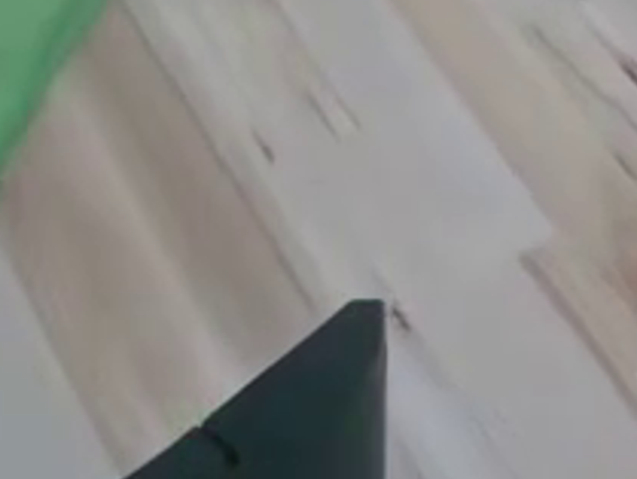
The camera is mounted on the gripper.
Distance of the spot at pixel column 550, row 425 relative to the spot at pixel column 41, row 285?
[a] 89 millimetres
[b] 643 millimetres
[c] 172 millimetres
[d] 333 millimetres
c
Distance of the spot at pixel column 318, row 65 relative to the spot at pixel column 172, row 233?
[a] 93 millimetres
[b] 137 millimetres
a
Distance of the spot at pixel column 409, row 273 relative to the spot at pixel column 516, row 242?
[a] 45 millimetres
[b] 69 millimetres
a
How much further from the camera does the spot at pixel column 617, row 59 appear to be than the spot at pixel column 41, row 285?
[a] 177 millimetres
[b] 341 millimetres
[c] 48 millimetres
[d] 92 millimetres
d
Which is the more faraway one, the spot at pixel column 550, row 425 or the spot at pixel column 318, row 65?
[a] the spot at pixel column 550, row 425
[b] the spot at pixel column 318, row 65
b
Estimate how far from the lens the spot at pixel column 172, row 233 is.
[a] 560 millimetres
[b] 341 millimetres
b
Check whether the distance from the camera to the spot at pixel column 516, row 242 is below 200 millimetres.
[a] No
[b] Yes
a
